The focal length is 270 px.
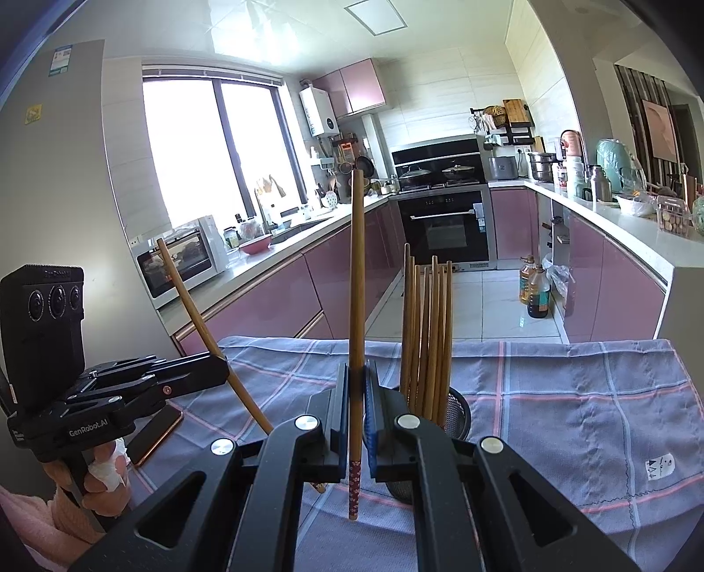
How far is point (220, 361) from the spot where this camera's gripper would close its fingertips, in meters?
0.078

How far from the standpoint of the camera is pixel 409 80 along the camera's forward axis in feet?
6.547

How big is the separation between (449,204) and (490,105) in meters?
1.224

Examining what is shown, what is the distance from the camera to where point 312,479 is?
0.219ft

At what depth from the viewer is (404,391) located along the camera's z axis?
0.217m

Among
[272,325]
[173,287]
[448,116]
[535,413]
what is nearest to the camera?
[535,413]

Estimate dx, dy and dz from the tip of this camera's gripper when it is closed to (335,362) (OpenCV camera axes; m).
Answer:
(-0.031, 0.058, 0.308)

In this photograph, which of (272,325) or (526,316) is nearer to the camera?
(272,325)

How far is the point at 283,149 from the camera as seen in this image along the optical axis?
206.9 cm

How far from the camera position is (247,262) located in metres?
1.053

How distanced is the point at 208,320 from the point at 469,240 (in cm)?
210.6

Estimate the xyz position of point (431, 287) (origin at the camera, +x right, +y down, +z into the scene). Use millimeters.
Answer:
(69, -15, 229)

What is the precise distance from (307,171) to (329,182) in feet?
0.783

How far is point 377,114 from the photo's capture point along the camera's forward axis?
232.6 centimetres

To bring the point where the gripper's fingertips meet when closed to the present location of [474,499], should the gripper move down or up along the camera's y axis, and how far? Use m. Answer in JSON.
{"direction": "down", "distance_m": 0.017}

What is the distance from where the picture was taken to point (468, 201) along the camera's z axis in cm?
197.9

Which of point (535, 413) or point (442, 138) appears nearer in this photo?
point (535, 413)

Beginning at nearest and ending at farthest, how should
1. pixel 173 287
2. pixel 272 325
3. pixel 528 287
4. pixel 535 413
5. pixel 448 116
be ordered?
pixel 535 413, pixel 173 287, pixel 272 325, pixel 528 287, pixel 448 116

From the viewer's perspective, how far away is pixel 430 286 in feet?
0.757

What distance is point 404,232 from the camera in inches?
92.87

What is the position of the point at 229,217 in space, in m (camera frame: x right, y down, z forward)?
(-0.820, -0.574, 1.584)

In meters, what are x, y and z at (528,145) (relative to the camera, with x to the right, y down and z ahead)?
(1.678, -1.524, 1.842)

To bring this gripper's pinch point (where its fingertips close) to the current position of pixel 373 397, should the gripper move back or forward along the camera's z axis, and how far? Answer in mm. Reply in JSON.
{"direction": "back", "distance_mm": 37}

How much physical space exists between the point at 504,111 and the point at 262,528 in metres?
2.931

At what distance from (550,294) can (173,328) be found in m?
1.932

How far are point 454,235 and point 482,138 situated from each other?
1.069 meters

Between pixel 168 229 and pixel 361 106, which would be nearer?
pixel 168 229
